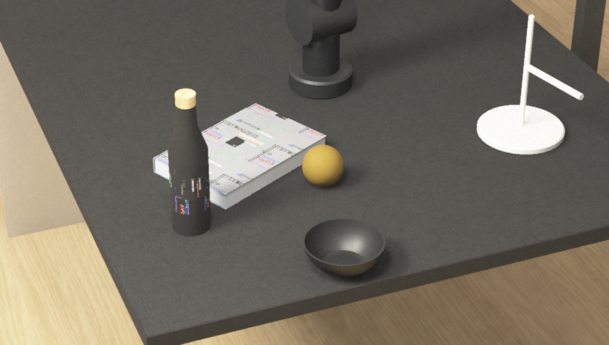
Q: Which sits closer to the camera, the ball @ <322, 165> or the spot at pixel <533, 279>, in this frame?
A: The ball @ <322, 165>
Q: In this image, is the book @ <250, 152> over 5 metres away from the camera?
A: No
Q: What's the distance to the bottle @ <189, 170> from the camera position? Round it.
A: Approx. 2.1 metres
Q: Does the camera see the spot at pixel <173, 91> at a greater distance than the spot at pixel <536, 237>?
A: Yes
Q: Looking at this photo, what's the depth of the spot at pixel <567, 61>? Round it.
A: Approx. 2.6 metres
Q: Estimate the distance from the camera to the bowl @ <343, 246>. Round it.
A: Approx. 2.1 metres
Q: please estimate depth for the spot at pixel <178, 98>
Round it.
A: Approx. 2.1 metres
